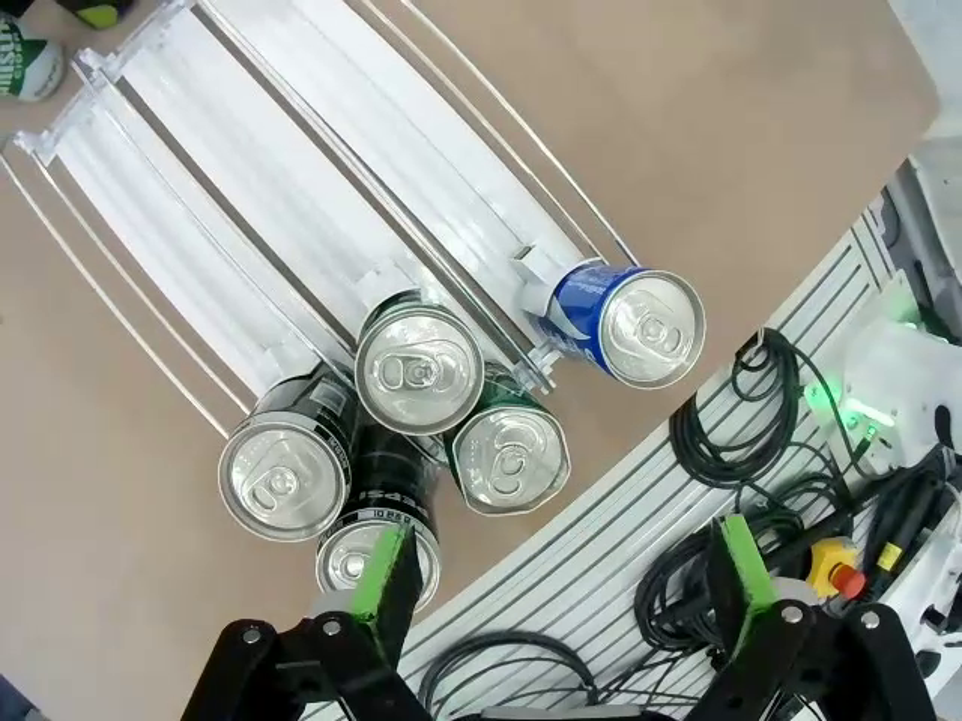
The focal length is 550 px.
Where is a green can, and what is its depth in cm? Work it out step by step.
Location: (508, 458)
Opposite edges: (460, 490), (544, 407)
Size in pixels = √((544 − 460)² + (490 − 407)²) = 118 px
Real size ≈ 4.9 cm
Depth = focal length × real size / size in pixels = 550 × 4.9 / 118 = 22.8 cm
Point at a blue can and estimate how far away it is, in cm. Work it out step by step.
Location: (633, 322)
Opposite edges: (602, 367), (654, 271)
Size in pixels = √((654 − 602)² + (367 − 271)²) = 109 px
Real size ≈ 4.7 cm
Depth = focal length × real size / size in pixels = 550 × 4.7 / 109 = 23.7 cm
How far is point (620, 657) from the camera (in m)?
0.62
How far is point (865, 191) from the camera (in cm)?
38.1
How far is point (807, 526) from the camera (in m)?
0.60
